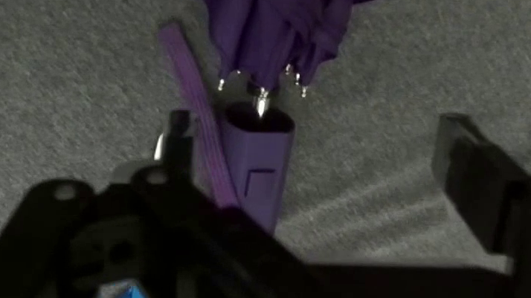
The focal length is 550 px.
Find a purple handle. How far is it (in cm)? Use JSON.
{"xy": [256, 138], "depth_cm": 26.4}
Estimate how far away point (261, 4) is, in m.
0.226
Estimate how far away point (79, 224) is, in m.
0.105
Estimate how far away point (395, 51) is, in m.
0.301
